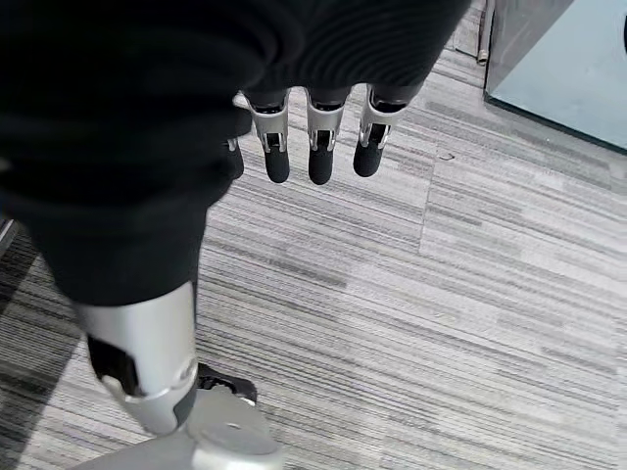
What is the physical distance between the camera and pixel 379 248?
0.608 metres

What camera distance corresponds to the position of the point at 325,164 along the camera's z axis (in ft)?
0.623

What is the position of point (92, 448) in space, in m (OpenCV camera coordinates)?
(-0.310, 0.300, 0.466)

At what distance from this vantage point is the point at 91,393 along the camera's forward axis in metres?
0.487

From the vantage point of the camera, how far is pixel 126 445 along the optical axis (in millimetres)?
473

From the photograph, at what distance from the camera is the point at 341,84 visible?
3.31 inches

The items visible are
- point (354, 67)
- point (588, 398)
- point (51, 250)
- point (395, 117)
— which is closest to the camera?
point (51, 250)

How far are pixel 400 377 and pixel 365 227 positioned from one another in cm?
28.1

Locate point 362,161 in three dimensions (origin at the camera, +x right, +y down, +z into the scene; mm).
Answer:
(36, -50, 174)

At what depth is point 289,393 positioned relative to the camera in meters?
0.509

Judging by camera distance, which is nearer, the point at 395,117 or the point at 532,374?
the point at 395,117

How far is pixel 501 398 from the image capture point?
547mm

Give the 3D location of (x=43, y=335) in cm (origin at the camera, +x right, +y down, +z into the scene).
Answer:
(-41.4, 13.8, 50.3)

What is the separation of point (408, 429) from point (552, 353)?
322 mm

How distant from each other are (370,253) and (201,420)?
0.479 meters

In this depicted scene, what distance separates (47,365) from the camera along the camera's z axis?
49.2 cm

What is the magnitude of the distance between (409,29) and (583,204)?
899 mm

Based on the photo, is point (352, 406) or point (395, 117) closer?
point (395, 117)

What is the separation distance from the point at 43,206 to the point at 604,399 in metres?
0.854

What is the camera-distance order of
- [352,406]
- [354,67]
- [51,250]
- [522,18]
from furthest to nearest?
[522,18] > [352,406] > [354,67] > [51,250]

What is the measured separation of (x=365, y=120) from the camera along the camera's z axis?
0.142 m

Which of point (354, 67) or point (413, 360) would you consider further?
point (413, 360)

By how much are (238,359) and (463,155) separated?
0.650 meters
